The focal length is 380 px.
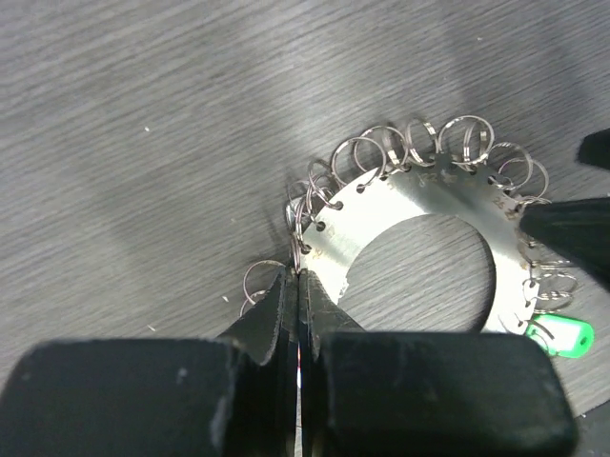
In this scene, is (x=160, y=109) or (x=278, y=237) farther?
(x=278, y=237)

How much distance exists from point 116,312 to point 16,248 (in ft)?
0.150

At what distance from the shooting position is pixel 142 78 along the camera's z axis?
0.140m

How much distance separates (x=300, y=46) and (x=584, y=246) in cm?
13.2

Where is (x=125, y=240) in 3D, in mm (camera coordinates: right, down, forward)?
(-74, 4, 153)

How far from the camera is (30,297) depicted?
15.2 cm

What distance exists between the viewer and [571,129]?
0.181 meters

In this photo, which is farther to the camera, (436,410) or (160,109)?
(160,109)

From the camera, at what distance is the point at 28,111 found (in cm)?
13.6

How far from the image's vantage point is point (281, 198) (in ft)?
0.531

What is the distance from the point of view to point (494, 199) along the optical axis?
178 millimetres

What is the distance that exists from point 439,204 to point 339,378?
156 mm

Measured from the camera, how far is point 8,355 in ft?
0.510

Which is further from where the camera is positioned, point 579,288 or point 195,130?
point 579,288

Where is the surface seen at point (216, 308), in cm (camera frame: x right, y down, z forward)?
(-4.0, 3.5, 16.8)

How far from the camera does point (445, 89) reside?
6.46 inches

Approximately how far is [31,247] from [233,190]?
3.24 inches

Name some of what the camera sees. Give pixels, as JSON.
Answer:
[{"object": "keyring", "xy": [400, 195]}]
